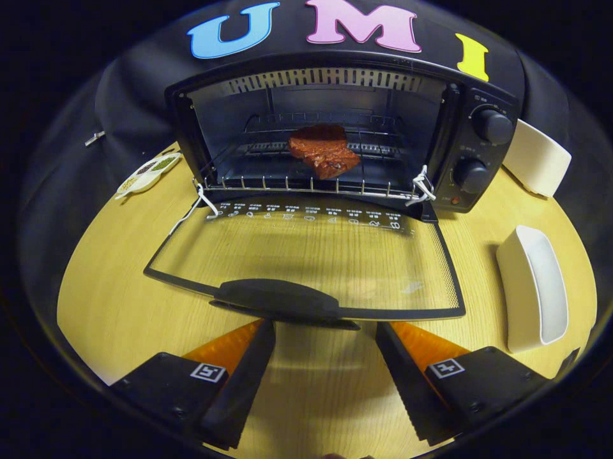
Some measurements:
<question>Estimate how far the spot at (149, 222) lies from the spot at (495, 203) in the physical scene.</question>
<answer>Approximately 56.9 centimetres.</answer>
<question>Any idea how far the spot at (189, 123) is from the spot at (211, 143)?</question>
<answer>Approximately 4.8 centimetres.</answer>
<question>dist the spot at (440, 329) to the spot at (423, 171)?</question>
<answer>Approximately 16.7 centimetres.</answer>
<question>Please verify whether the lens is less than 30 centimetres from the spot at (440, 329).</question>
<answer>Yep.</answer>
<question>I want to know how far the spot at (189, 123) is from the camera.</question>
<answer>Approximately 16.3 centimetres.</answer>
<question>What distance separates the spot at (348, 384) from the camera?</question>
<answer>Approximately 11.1 centimetres.</answer>
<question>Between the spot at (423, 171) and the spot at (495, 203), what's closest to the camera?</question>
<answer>The spot at (423, 171).</answer>
